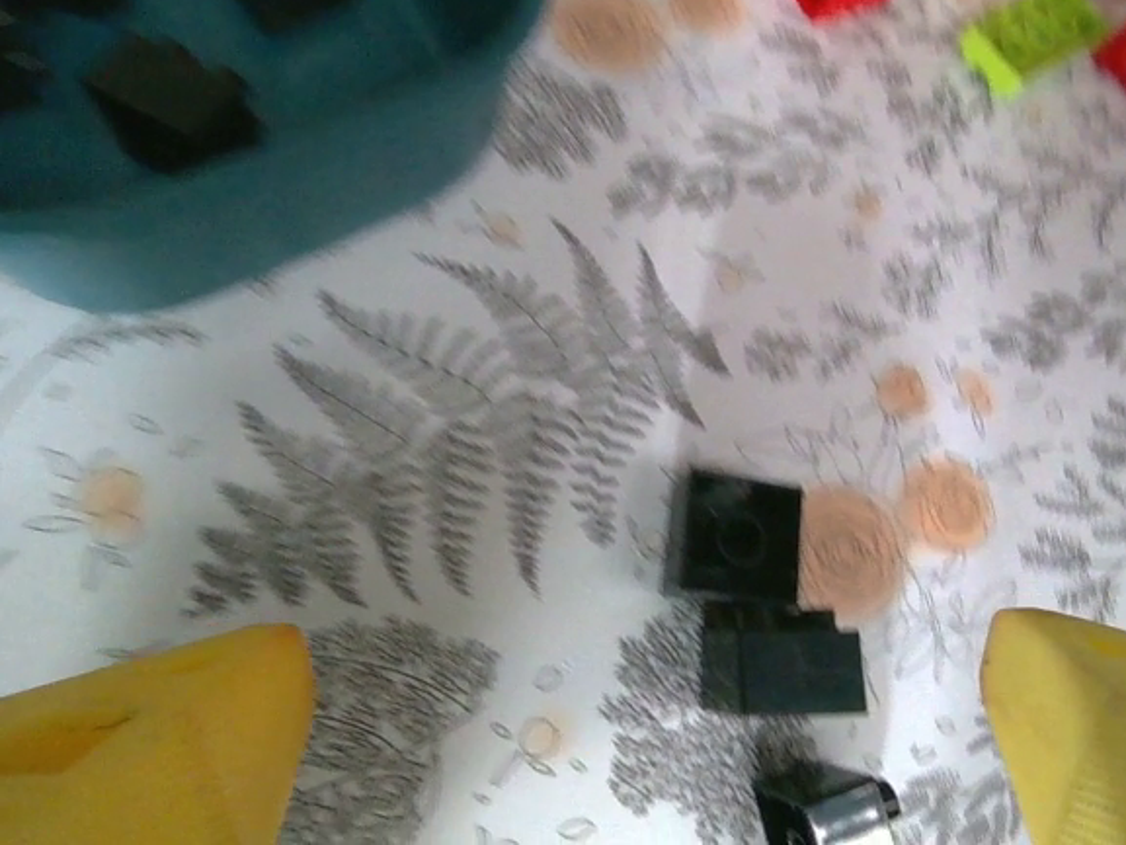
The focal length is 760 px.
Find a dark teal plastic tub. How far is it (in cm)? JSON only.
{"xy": [375, 147], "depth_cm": 17.2}
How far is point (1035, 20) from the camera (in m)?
0.302
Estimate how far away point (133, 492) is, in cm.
18.6
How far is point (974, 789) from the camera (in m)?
0.206
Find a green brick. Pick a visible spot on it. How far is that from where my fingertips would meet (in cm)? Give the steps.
Where the fingertips would meet: at (645, 656), depth ≈ 9.4 cm
Green brick: at (1050, 24), depth ≈ 30.5 cm
Forward = object depth − fingertip depth = 30.5 − 9.4 = 21.1 cm
Right of the fingertips ≈ 16.8 cm
Down from the fingertips ≈ -17.8 cm
Straight-line distance = √(forward² + right² + down²) = √(21.1² + 16.8² + (-17.8)²) = 32.3 cm
